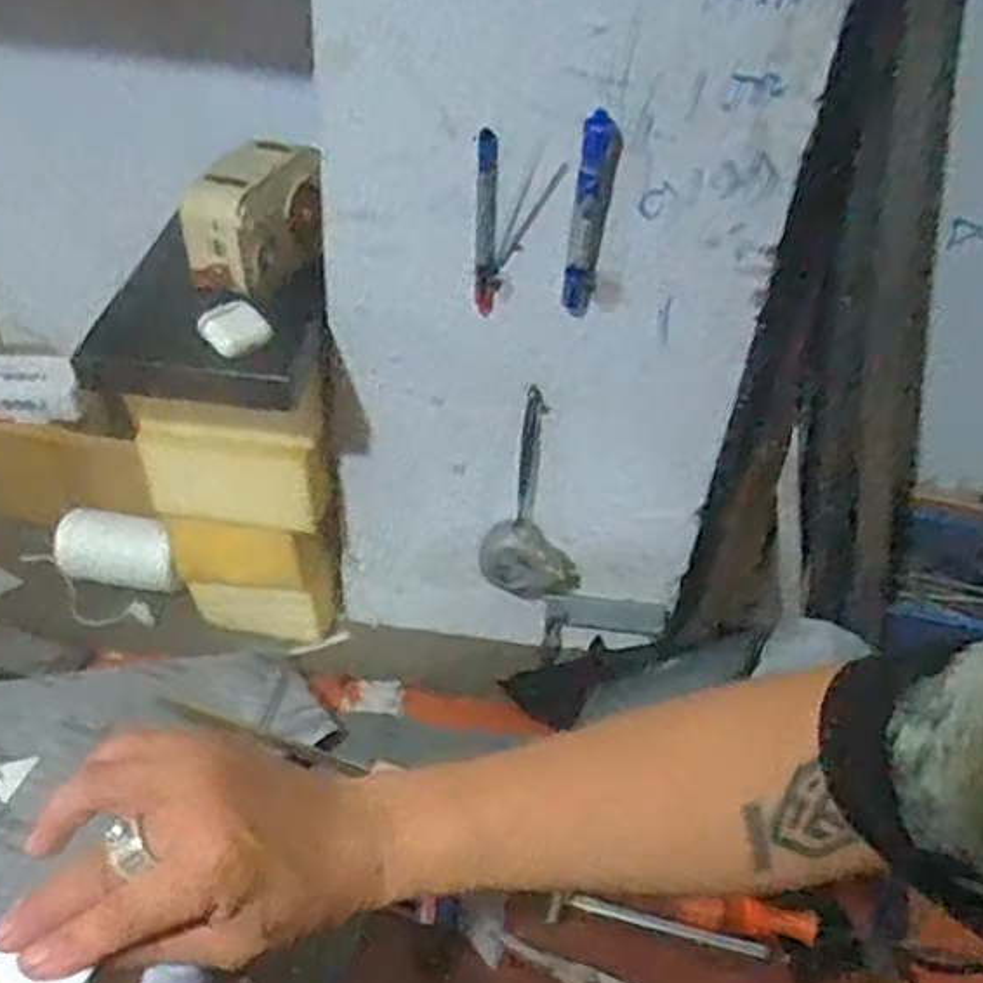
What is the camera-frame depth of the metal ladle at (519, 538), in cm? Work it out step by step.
Edges: (529, 387), (569, 593)
Actual span parallel to the image plane ≈ 18.1 cm
Apparent span = √((569 - 529)² + (593 - 387)²) = 210 px
Focal length ≈ 1010 px
Distance from the camera = focal length × actual span / apparent span = 1010 × 18.1 / 210 = 87.1 cm
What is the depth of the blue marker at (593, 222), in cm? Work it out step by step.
Edges: (606, 111), (578, 318)
Actual span parallel to the image plane ≈ 14.3 cm
Apparent span = √((606 - 578)² + (318 - 111)²) = 209 px
Distance from the camera = focal length × actual span / apparent span = 1010 × 14.3 / 209 = 69.1 cm
